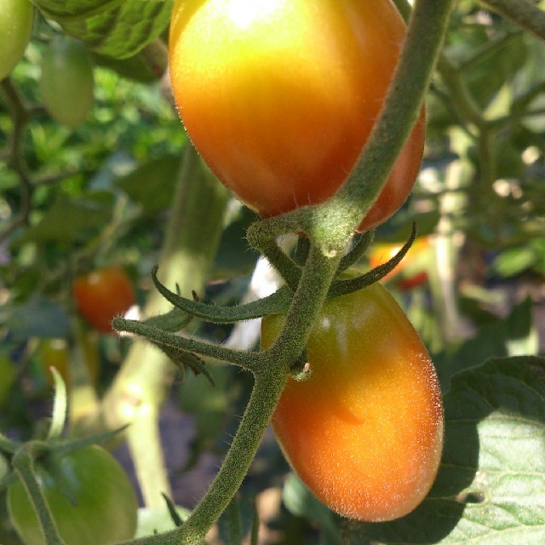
open gripper how much for the green tomato at pixel (89, 496)? Answer: That'd be about 27 millimetres.
How wide is the tomato at pixel (362, 410) where the fingers would close on it? Answer: That'd be about 29 millimetres.
Which of the tomato at pixel (362, 410) and the green tomato at pixel (89, 496) is the camera farther from? Answer: It would be the green tomato.
